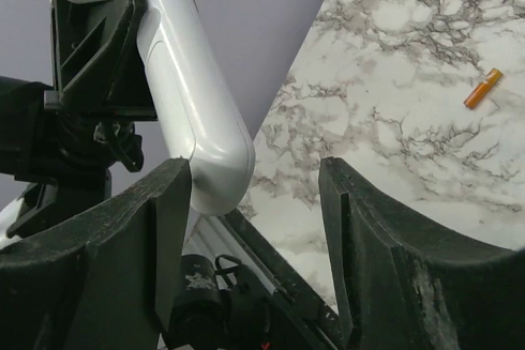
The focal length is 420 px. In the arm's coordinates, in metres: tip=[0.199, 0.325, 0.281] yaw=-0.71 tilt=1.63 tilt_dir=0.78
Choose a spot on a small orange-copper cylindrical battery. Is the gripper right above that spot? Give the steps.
Small orange-copper cylindrical battery: pixel (494, 76)
Spot straight below the gripper: (254, 169)
Gap right in the picture: about 0.033 m
Gap up in the picture: about 0.208 m
Picture right, in the arm's axes = (cos(yaw), sin(yaw)) = (cos(-0.71), sin(-0.71)) = (0.758, -0.652)
Picture up, in the arm's axes = (-sin(yaw), cos(yaw)) = (0.652, 0.758)
Move = gap right * picture right + gap up * picture up = 0.033 * (0.758, -0.652) + 0.208 * (0.652, 0.758) = (0.161, 0.136) m
Goal = tip + move = (0.199, 0.325) + (0.161, 0.136) = (0.360, 0.461) m
Distance to move = sqrt(0.161^2 + 0.136^2) = 0.211 m
Lined up (within 0.02 m)? 0.211 >= 0.02, so no
